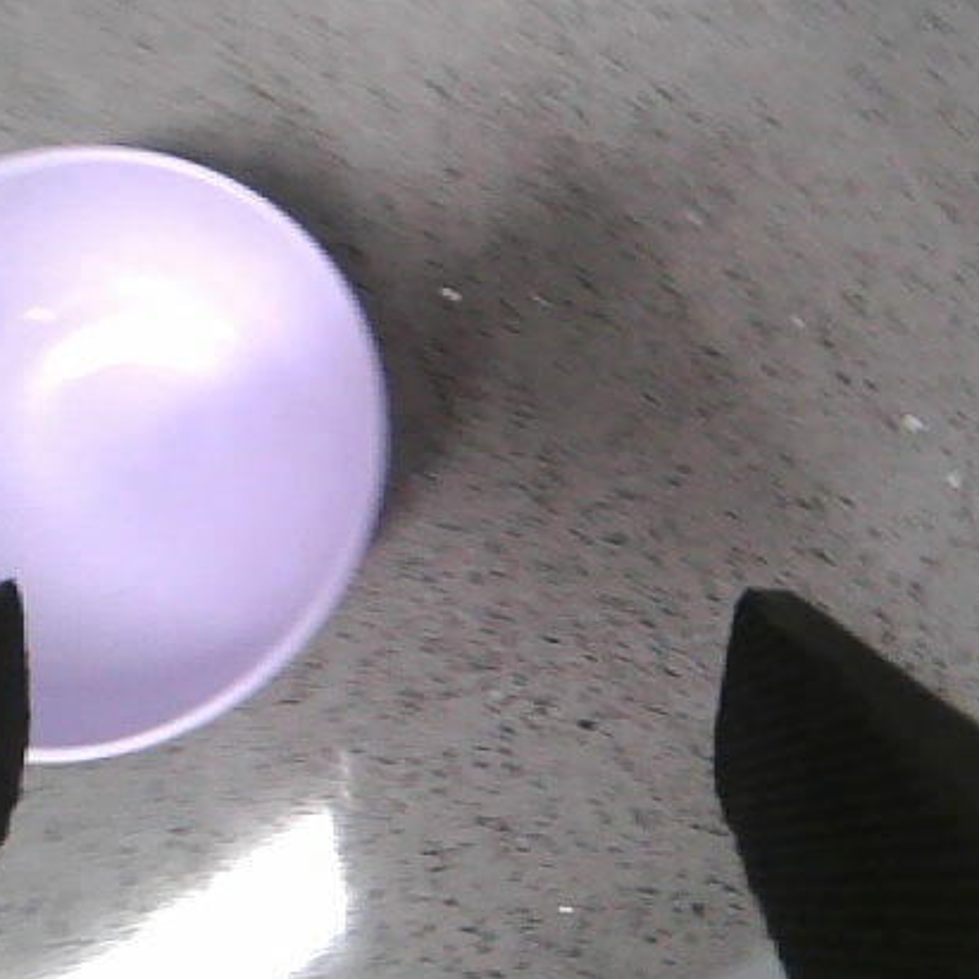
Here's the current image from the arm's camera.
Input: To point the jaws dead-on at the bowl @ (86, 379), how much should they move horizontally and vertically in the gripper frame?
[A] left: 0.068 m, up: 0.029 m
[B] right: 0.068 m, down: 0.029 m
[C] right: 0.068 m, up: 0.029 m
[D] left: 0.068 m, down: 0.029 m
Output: [D]
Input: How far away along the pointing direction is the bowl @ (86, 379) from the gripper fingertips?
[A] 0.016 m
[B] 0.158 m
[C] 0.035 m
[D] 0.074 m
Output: [B]
